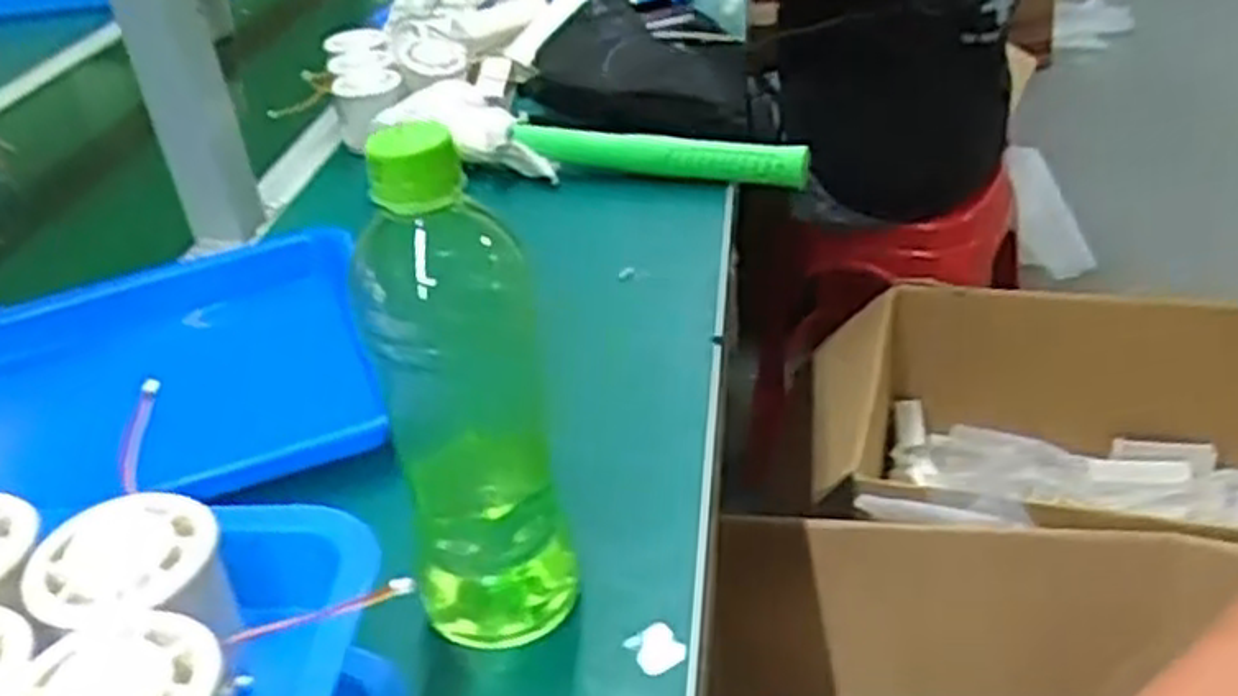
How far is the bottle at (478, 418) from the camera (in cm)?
41.6
